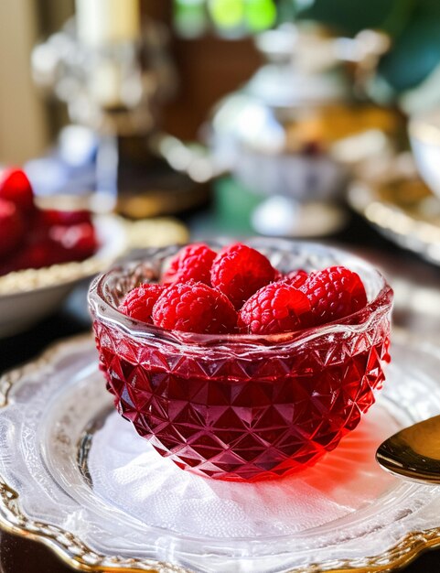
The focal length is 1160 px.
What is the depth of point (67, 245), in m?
0.499
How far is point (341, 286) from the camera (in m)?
0.340
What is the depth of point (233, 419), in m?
0.324
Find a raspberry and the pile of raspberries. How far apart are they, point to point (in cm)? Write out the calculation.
Raspberry: pixel (194, 309), depth: about 32.6 cm
Pile of raspberries: pixel (241, 294), depth: about 35.2 cm
Difference in the image plane: about 1.4 cm
Depth difference = 35.2 - 32.6 = 2.6 cm
Distance = sqrt(difference in the image plane^2 + depth difference^2) = sqrt(1.4^2 + 2.6^2) = 3.0 cm
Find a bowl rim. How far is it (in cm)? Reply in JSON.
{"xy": [236, 339], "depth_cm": 31.5}
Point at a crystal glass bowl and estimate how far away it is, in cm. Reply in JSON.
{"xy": [242, 373], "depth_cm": 31.8}
